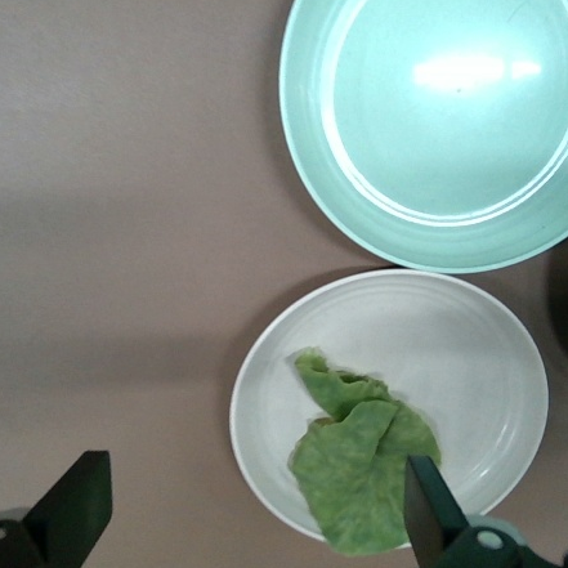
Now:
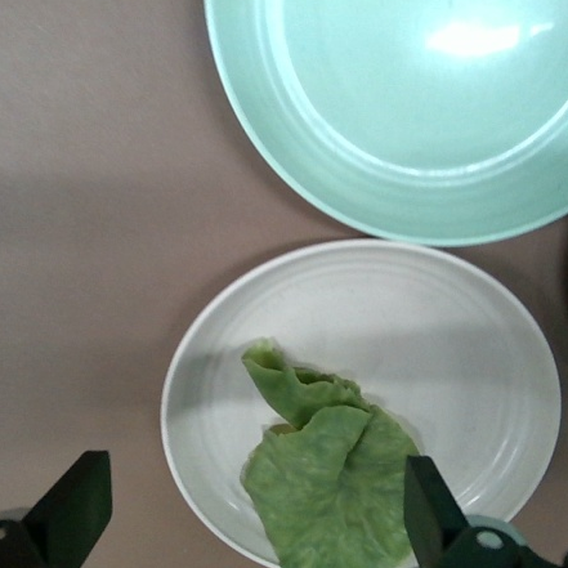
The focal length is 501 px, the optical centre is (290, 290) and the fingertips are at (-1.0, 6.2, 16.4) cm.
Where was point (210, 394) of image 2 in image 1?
[266, 393]
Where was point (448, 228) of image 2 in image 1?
[459, 259]
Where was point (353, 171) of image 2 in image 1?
[384, 215]
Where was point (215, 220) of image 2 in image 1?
[274, 253]
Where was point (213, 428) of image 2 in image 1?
[267, 421]
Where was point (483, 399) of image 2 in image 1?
[486, 395]
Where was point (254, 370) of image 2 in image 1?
[304, 373]
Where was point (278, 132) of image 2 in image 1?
[329, 186]
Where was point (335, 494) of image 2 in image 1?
[368, 474]
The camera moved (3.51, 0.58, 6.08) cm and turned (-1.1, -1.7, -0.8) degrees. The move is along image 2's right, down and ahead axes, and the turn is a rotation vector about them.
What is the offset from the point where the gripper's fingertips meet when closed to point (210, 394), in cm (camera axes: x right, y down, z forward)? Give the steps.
Same point in image 1: (266, 393)
Lens distortion: small
Corrected for the turn = (266, 393) rotated by (1.1, 1.7, 0.8) degrees = (280, 383)
Disparity in x = 280 - 210 = 70 px
Pixels from centre = 280 - 290 = -10 px
Depth = (focal length * move right - pixels from centre * move ahead) / disparity = (501 * 3.51 - (-10) * 6.08) / 70 = (1758.51 - (-60.8)) / 70 = 1819.31 / 70 = 26.0 cm
Right of the camera = (x - centre x) * depth / focal length = (210 - 290) * 26.0 / 501 = -4.2 cm
Down from the camera = (y - centre y) * depth / focal length = (394 - 290) * 26.0 / 501 = 5.4 cm
From the fingertips = (right, down, depth) - fingertips = (-4.2, 5.4, 26.0) - (-1.0, 6.2, 16.4) = (-3.2, -0.8, 9.6) cm
Between the fingers? no
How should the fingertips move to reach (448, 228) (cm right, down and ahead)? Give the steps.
Same point in image 1: (459, 259)
Lens distortion: small
Corrected for the turn = (459, 259) rotated by (1.1, 1.7, 0.8) degrees = (476, 251)
Disparity in x = 476 - 448 = 28 px
Pixels from centre = 476 - 290 = 186 px
Depth = (focal length * move right - pixels from centre * move ahead) / disparity = (501 * 3.51 - 186 * 6.08) / 28 = (1758.51 - 1130.88) / 28 = 627.63 / 28 = 22.4 cm
Right of the camera = (x - centre x) * depth / focal length = (448 - 290) * 22.4 / 501 = 7.1 cm
Down from the camera = (y - centre y) * depth / focal length = (228 - 290) * 22.4 / 501 = -2.8 cm
From the fingertips = (right, down, depth) - fingertips = (7.1, -2.8, 22.4) - (-1.0, 6.2, 16.4) = (8.1, -9.0, 6.0) cm
Between the fingers? no
